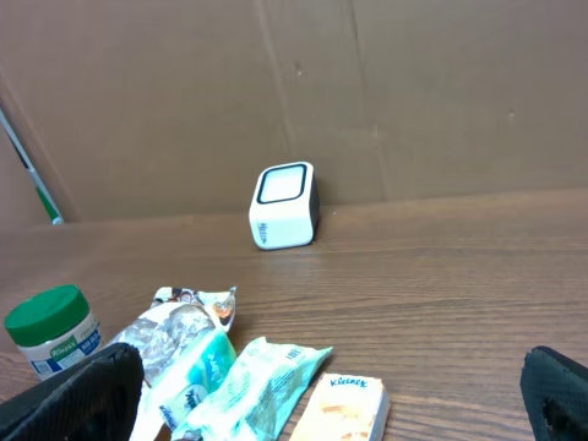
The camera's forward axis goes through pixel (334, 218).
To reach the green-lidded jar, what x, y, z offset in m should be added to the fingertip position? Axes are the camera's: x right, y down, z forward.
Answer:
(-0.262, 0.062, 0.269)
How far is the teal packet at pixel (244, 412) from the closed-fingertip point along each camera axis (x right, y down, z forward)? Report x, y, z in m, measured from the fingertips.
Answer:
(-0.063, 0.101, 0.183)
